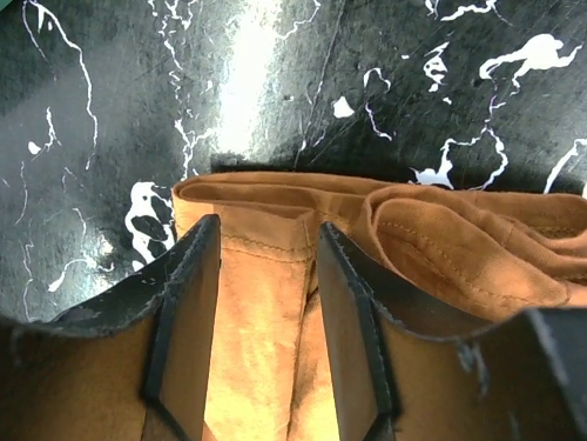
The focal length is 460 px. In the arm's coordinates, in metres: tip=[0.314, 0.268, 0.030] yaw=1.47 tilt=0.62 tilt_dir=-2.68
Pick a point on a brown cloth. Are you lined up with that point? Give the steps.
Brown cloth: at (496, 253)
Where the gripper would land if it went straight down: (264, 229)
Error right in the picture: about 0.067 m
Error up in the picture: about 0.006 m, after correcting for the viewing angle (in raw pixels, the point is below the landing spot)
Picture right, in the arm's axes = (cos(yaw), sin(yaw)) = (cos(1.47), sin(1.47)) = (0.101, 0.995)
Picture up, in the arm's axes = (-sin(yaw), cos(yaw)) = (-0.995, 0.101)
Move = error right * picture right + error up * picture up = 0.067 * (0.101, 0.995) + 0.006 * (-0.995, 0.101) = (0.001, 0.067) m
Target = tip + move = (0.314, 0.268) + (0.001, 0.067) = (0.315, 0.335) m
Length of the move = sqrt(0.001^2 + 0.067^2) = 0.067 m
Lined up (within 0.02 m)? 0.067 >= 0.02, so no
